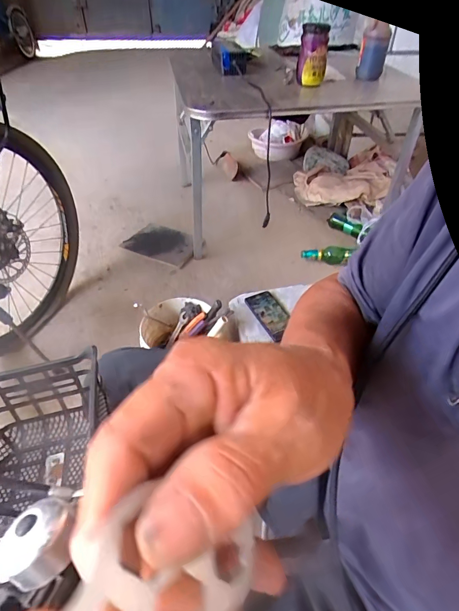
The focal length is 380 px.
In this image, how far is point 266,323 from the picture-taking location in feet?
3.112

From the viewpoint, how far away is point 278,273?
1.454m

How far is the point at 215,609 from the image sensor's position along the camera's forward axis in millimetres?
107

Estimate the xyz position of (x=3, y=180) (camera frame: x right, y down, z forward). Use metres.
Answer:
(-0.587, -0.325, 0.973)

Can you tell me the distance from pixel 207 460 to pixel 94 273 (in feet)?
4.713

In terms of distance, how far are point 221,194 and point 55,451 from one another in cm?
153.4

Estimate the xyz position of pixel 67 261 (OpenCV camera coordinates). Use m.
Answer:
(-0.563, -0.153, 1.303)

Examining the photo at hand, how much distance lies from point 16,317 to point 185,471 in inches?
50.91

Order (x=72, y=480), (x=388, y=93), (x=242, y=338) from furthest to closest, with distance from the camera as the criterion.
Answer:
(x=388, y=93)
(x=242, y=338)
(x=72, y=480)

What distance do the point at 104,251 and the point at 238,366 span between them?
1.541 m

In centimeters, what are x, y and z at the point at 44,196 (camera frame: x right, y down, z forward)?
(-55.4, -32.7, 112.6)

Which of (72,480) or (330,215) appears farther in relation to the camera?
(330,215)

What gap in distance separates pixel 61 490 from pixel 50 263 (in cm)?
119.7

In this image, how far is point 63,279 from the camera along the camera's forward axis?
1.317 metres

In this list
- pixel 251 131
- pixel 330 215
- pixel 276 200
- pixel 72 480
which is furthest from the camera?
pixel 251 131

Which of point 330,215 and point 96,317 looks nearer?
point 96,317

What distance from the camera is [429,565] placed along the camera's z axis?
0.885 feet

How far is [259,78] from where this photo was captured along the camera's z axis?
1181 mm

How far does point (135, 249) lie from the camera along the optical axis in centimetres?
151.1

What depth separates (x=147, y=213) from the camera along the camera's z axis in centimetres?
171.5

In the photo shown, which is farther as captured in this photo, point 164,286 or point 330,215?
point 330,215

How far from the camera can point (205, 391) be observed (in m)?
0.127

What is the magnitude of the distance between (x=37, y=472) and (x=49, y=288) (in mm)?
930
